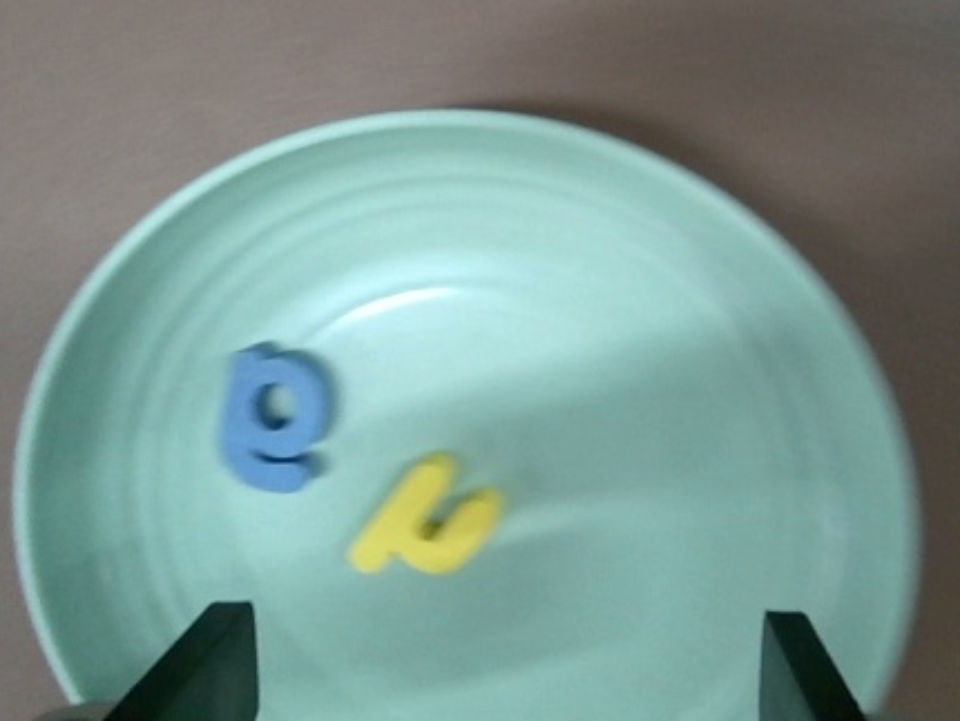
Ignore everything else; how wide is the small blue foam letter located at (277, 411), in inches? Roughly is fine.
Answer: 1 in
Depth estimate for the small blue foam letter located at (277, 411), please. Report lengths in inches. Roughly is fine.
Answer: 8 in
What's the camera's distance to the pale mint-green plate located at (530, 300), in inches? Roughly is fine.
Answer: 8 in
